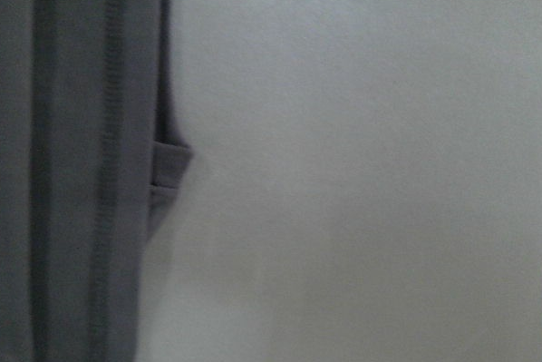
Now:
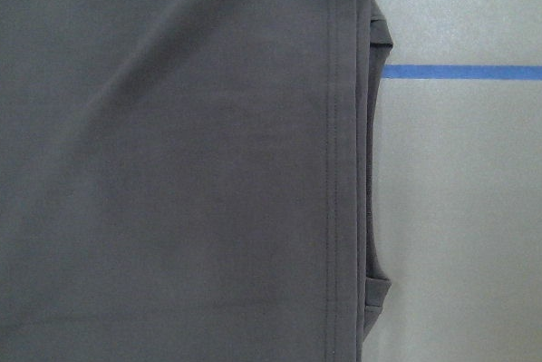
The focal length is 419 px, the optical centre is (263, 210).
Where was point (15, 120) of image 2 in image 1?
out of view
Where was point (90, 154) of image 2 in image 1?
out of view
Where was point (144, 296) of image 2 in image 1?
out of view
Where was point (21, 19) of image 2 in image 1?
out of view
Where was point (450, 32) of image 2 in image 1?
out of view
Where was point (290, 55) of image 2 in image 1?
out of view
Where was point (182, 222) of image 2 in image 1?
out of view
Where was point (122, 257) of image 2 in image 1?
out of view
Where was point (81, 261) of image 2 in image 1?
out of view
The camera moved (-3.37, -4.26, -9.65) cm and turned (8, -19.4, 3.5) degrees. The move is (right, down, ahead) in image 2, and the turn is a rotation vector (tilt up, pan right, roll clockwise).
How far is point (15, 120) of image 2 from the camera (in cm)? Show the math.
Same point in image 1: out of view, so can't triangulate
Estimated depth ~ 32.9 cm
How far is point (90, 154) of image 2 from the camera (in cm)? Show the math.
Same point in image 1: out of view, so can't triangulate
Estimated depth ~ 31.9 cm
